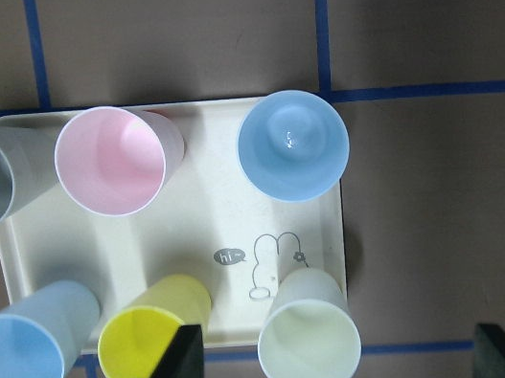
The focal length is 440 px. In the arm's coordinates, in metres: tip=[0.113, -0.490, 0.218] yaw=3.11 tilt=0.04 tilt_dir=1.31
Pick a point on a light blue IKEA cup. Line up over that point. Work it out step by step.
Light blue IKEA cup: at (293, 147)
Where the gripper would land: (326, 199)
Gap right in the image: about -0.027 m
Gap up in the image: about 0.047 m
Image right, in the arm's axes = (cos(yaw), sin(yaw)) = (cos(3.11), sin(3.11)) = (-1.000, 0.032)
Image up, in the arm's axes = (-sin(yaw), cos(yaw)) = (-0.032, -1.000)
Move = gap right * image right + gap up * image up = -0.027 * (-1.000, 0.032) + 0.047 * (-0.032, -1.000) = (0.025, -0.048) m
New position = tip + move = (0.113, -0.490) + (0.025, -0.048) = (0.138, -0.538) m
Length of the move = sqrt(0.025^2 + (-0.048)^2) = 0.054 m
Lined up before the move (within 0.02 m)? 0.054 >= 0.02, so no
